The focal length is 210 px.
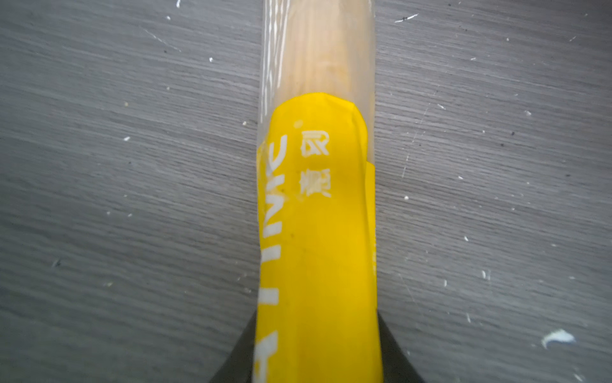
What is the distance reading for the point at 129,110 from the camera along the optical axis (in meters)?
0.13

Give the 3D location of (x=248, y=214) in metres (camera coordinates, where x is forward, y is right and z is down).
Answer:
(0.114, -0.035, 0.016)

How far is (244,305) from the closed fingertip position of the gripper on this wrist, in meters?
0.03

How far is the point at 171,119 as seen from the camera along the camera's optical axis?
13.2cm

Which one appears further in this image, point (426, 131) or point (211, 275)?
point (426, 131)

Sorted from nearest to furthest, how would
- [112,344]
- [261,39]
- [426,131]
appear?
[112,344] → [426,131] → [261,39]

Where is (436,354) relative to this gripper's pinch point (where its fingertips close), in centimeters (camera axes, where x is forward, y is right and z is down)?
(0.2, 5.5, 2.1)

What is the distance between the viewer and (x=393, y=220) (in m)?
0.12

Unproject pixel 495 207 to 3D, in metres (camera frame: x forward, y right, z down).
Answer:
(0.121, 0.103, 0.013)

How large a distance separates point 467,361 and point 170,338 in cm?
13.2

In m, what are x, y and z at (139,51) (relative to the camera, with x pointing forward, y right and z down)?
(0.150, -0.123, -0.086)

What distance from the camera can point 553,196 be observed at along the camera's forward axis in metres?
0.12

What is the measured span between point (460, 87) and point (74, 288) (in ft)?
0.81

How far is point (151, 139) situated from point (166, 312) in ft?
0.29

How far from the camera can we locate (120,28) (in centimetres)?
15.7

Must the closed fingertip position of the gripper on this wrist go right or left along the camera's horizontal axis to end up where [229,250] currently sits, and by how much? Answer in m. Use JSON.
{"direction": "left", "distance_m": 0.041}

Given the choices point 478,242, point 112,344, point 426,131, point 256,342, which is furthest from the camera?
point 426,131

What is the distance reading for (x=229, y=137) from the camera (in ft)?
0.42

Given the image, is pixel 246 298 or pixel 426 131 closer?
pixel 246 298

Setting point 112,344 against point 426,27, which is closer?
point 112,344

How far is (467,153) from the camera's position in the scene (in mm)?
133

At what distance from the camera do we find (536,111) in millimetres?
147

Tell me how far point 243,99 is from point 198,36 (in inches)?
2.59

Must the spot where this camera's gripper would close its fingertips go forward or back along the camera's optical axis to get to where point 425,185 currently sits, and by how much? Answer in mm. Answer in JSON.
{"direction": "forward", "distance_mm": 30}

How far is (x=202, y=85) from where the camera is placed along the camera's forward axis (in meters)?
0.14

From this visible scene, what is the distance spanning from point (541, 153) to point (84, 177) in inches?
10.67
